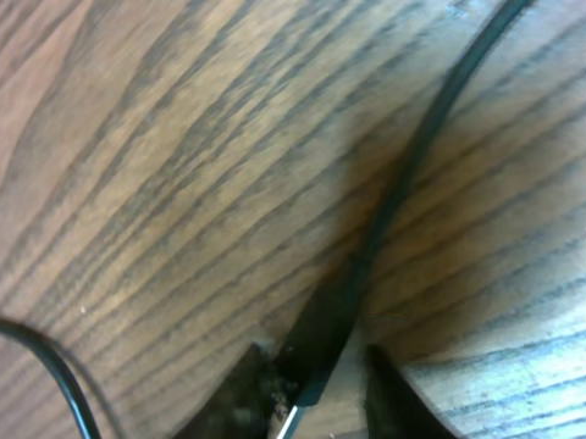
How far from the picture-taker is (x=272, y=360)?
0.110m

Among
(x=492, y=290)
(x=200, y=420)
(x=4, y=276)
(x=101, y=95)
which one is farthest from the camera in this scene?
(x=4, y=276)

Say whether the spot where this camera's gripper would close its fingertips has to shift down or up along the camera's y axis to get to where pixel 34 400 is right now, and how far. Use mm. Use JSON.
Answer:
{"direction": "down", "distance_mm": 31}

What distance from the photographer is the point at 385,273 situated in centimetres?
9.5

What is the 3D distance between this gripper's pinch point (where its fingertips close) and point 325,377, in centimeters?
1.2

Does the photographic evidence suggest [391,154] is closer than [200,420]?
No

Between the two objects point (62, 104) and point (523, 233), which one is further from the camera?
point (62, 104)

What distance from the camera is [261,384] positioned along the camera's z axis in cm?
8.9

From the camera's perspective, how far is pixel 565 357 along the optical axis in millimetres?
85

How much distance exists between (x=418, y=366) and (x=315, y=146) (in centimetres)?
6.0

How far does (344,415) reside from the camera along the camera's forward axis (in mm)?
108

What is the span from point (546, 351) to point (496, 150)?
48 mm

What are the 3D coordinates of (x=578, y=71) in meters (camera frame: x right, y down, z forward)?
(0.056, -0.029, 0.072)

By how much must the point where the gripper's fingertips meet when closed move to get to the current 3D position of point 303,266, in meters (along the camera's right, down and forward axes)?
(-0.005, -0.022, 0.007)

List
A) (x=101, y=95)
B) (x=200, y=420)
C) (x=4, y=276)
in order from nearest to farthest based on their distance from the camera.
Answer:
(x=200, y=420), (x=101, y=95), (x=4, y=276)

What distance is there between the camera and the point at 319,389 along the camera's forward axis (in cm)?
10.5

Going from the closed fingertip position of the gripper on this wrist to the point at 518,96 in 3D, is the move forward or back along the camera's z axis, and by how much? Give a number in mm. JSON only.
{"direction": "back", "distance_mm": 18}

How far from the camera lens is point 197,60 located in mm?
99

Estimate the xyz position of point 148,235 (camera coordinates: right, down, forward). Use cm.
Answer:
(-4.1, 0.5, 11.6)

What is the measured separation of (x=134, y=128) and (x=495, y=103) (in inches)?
3.51

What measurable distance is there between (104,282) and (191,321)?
3.1cm

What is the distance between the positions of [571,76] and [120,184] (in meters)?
0.113

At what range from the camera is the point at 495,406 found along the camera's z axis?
93 mm

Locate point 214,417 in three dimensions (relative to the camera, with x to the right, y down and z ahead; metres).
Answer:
(-0.012, 0.031, 0.062)

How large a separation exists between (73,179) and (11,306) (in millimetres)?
56

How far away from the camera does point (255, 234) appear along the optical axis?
0.104 m

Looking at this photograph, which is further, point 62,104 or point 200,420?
point 62,104
